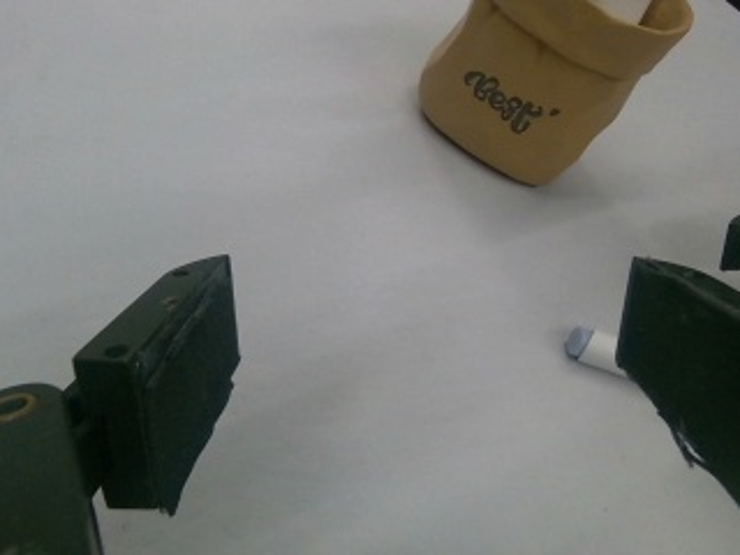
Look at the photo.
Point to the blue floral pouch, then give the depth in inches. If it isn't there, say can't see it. can't see it
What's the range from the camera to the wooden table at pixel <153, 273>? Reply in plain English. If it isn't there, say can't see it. can't see it
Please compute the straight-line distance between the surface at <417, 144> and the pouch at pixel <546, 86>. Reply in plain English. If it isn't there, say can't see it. ~2.3 in
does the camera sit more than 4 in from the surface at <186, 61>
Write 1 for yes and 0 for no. 1
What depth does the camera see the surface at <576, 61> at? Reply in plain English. Around 6.9 in.
